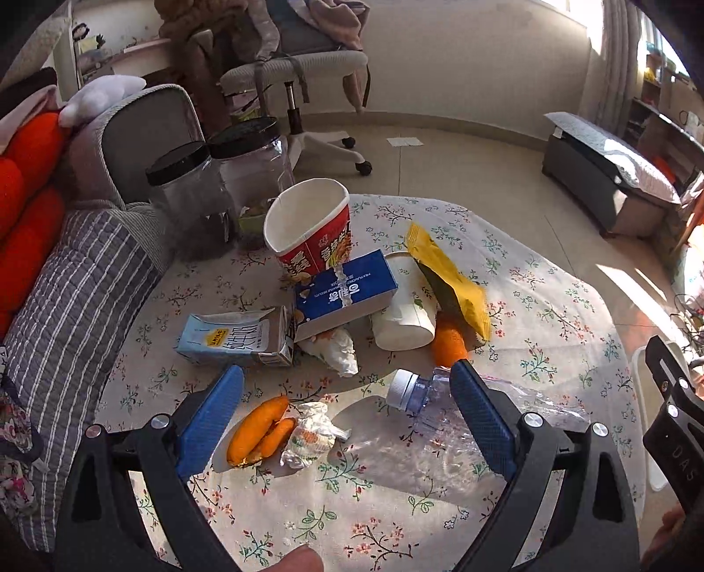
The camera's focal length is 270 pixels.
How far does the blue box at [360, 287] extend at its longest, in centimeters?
About 9.1cm.
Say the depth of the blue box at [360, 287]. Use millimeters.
About 227mm.
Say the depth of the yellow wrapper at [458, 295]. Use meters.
About 0.215m.
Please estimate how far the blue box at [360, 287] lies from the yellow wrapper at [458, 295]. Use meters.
About 0.083m.
